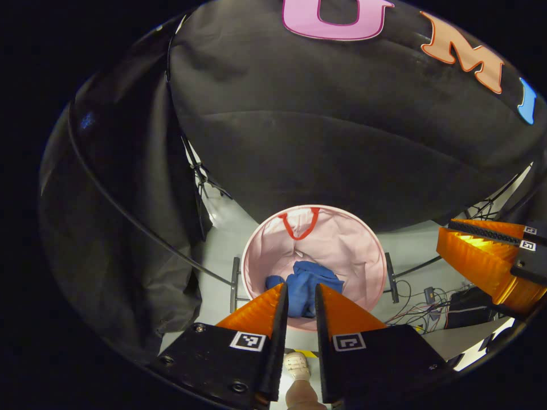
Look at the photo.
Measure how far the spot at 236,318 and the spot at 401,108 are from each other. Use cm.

about 57.8cm

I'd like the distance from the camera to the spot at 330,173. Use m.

about 0.577m

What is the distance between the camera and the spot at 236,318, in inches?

about 3.7in

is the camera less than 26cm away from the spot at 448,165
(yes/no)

no

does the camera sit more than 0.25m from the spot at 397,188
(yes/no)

yes

